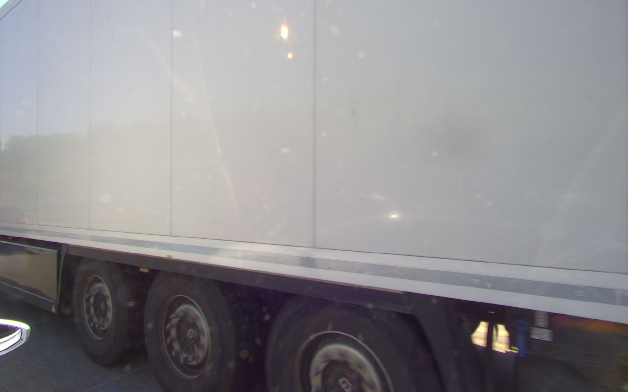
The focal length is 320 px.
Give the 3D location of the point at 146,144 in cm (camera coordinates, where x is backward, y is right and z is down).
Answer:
(-243, -127, -42)

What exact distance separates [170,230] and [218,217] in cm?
47

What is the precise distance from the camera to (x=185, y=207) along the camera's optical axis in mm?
2194

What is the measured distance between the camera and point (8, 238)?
189 inches

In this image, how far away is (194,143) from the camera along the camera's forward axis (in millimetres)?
2172

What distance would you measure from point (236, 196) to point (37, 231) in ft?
9.96

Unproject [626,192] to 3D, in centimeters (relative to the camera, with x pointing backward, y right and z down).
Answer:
(-106, 103, -3)

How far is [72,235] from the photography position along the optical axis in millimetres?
3106

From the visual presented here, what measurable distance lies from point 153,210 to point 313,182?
4.89ft

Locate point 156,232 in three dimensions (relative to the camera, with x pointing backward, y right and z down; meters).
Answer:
(-2.37, -1.17, 0.22)

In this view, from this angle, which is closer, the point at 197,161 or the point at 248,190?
the point at 248,190

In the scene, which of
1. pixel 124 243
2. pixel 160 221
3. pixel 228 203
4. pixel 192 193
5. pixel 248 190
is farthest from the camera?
pixel 124 243

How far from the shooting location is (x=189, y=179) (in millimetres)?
2194

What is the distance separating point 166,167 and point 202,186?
39 centimetres

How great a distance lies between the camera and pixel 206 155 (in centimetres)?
211

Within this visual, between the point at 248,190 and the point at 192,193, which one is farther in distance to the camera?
the point at 192,193

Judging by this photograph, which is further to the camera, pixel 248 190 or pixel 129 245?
pixel 129 245

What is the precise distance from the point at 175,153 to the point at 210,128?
0.39 meters

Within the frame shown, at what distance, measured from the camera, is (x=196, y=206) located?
216 centimetres

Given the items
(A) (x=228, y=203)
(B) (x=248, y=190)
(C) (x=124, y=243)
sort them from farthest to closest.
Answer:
1. (C) (x=124, y=243)
2. (A) (x=228, y=203)
3. (B) (x=248, y=190)

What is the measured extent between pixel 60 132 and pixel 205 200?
7.41 feet

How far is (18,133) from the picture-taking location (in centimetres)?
385

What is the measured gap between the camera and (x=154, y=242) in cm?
241
